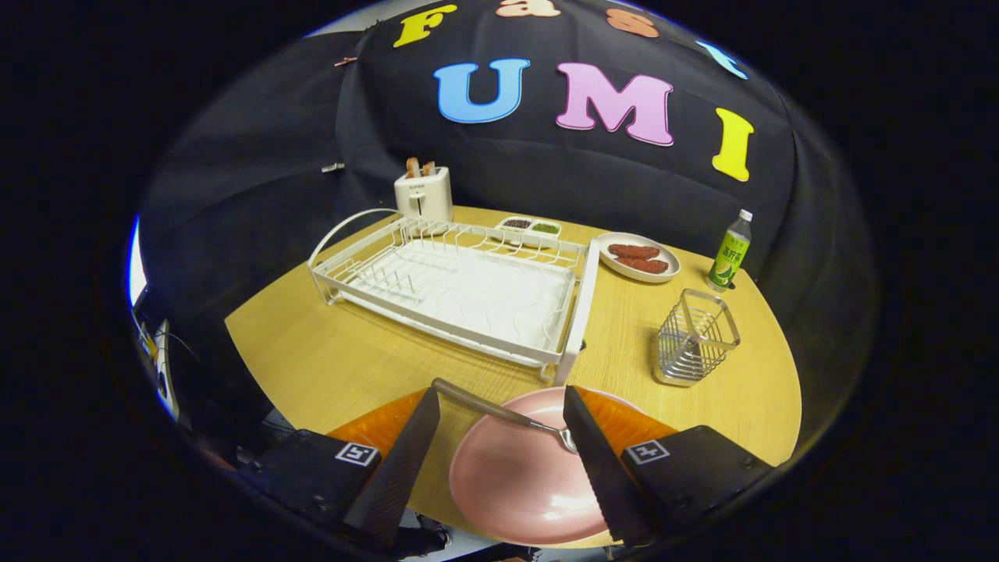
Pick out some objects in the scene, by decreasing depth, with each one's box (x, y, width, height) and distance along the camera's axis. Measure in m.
white divided dish: [594, 233, 87, 50]; 0.547 m
red sausage: [608, 244, 51, 16]; 0.518 m
white toaster: [394, 166, 59, 56]; 0.499 m
white divided dish: [495, 215, 66, 32]; 0.421 m
white dish rack: [307, 208, 292, 178]; 0.381 m
metal spoon: [431, 378, 147, 76]; 0.219 m

